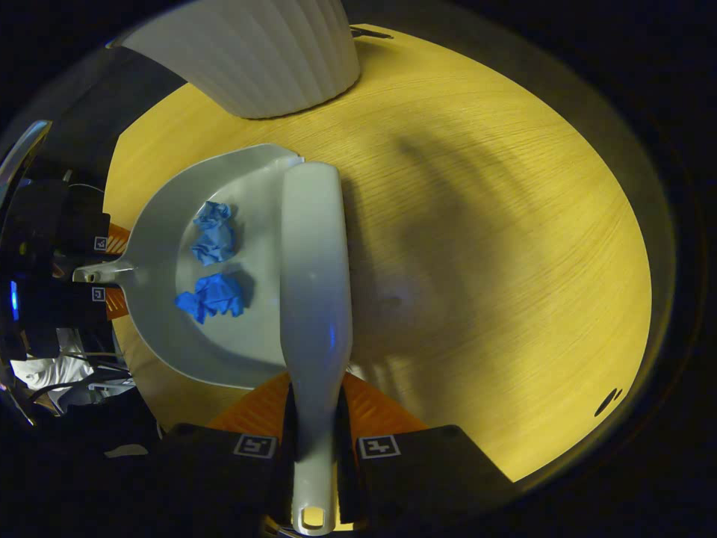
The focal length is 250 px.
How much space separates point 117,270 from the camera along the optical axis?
130 mm

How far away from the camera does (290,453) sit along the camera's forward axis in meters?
0.06

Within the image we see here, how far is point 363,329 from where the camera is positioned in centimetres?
15.9

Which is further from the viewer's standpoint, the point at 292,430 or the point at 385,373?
the point at 385,373

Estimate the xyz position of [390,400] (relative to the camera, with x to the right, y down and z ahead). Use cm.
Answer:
(1.9, 7.3, 10.2)

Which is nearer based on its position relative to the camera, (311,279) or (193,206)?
(311,279)

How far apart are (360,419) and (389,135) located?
8.53 inches

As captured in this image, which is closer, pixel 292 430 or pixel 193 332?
pixel 292 430

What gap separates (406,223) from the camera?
16.1 cm

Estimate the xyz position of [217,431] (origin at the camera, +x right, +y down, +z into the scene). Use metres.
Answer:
(-0.047, 0.068, 0.056)

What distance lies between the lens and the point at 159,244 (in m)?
0.16

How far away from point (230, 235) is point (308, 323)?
105mm

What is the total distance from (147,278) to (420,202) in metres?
0.24

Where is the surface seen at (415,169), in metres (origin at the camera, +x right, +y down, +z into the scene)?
(0.046, -0.084, 0.164)

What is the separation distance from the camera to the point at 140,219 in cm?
13.5

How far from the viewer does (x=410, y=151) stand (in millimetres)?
166

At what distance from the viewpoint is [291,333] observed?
4.03 inches

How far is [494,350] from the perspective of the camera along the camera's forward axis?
0.14 metres

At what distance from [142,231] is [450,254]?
25.0 cm

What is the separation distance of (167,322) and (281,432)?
16.7 centimetres

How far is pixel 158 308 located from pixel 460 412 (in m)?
0.28
